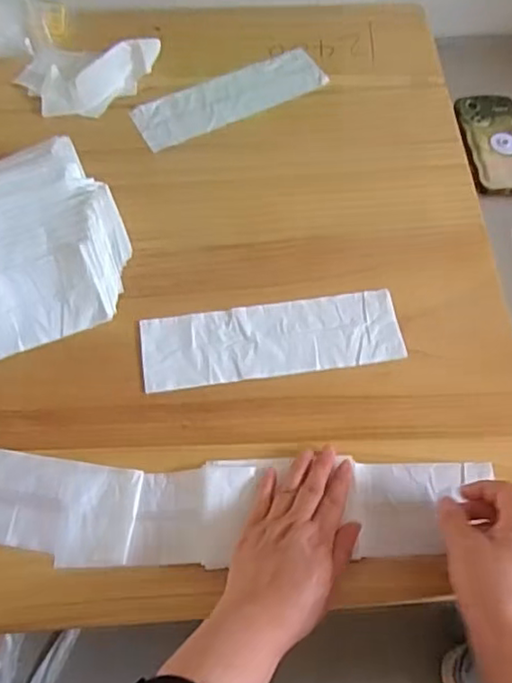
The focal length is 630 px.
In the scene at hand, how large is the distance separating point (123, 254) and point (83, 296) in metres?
0.064

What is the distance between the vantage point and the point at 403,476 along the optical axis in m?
0.551

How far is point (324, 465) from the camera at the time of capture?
54.3 cm

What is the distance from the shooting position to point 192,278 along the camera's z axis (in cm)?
68.3

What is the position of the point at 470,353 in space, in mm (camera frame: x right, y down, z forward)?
(212, 12, 614)

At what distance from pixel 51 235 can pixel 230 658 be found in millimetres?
432

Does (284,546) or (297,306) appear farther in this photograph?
(297,306)

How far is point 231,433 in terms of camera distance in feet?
1.872

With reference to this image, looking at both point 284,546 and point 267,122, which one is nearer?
point 284,546

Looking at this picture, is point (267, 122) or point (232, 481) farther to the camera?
point (267, 122)

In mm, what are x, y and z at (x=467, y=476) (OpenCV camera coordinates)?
(188, 121, 550)

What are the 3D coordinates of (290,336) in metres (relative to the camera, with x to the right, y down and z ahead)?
(0.034, -0.005, 0.623)

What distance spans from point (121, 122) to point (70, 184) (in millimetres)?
145

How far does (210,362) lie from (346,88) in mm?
418

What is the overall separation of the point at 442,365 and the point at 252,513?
0.775 ft

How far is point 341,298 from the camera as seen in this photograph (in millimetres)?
642

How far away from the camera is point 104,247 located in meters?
0.646

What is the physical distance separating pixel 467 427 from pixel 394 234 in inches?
9.54

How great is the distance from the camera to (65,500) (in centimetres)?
54.8

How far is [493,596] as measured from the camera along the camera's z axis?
0.408 m

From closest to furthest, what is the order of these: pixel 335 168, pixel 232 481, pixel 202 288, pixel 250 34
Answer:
pixel 232 481 → pixel 202 288 → pixel 335 168 → pixel 250 34

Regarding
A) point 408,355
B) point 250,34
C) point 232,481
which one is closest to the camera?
point 232,481

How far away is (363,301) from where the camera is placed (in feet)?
2.095
